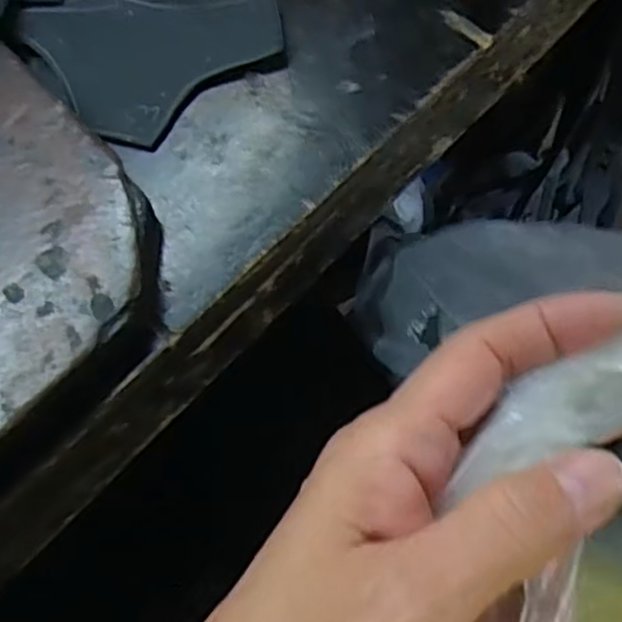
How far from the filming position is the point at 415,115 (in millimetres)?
365

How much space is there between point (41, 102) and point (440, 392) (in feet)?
0.855

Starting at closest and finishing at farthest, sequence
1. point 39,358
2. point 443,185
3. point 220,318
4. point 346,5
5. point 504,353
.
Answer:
point 504,353, point 39,358, point 220,318, point 346,5, point 443,185

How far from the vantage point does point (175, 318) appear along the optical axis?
333 millimetres

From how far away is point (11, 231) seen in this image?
0.325 metres

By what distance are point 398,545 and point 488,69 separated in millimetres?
319

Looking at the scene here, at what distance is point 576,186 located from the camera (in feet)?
2.716

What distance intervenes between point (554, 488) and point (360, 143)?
0.773 ft

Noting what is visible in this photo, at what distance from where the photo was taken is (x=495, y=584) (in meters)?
0.149

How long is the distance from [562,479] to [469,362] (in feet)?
0.120

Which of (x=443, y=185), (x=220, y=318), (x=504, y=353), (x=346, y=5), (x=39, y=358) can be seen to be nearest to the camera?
(x=504, y=353)

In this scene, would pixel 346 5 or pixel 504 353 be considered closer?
pixel 504 353

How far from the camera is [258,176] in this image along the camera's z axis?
1.154 ft

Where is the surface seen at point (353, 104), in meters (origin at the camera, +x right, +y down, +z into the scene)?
(0.021, -0.102, 0.364)

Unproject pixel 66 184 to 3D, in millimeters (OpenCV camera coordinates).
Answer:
(-109, -56, 332)

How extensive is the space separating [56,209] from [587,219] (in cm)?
69.4

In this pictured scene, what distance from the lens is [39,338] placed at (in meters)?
0.309

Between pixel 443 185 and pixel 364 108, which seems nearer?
pixel 364 108

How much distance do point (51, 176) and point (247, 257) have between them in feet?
0.308

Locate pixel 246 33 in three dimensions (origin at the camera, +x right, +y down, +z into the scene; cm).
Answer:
(-3.3, -14.1, 37.5)

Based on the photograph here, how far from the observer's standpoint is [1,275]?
318 mm

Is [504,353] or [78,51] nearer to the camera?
[504,353]

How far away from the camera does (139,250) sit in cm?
32.5
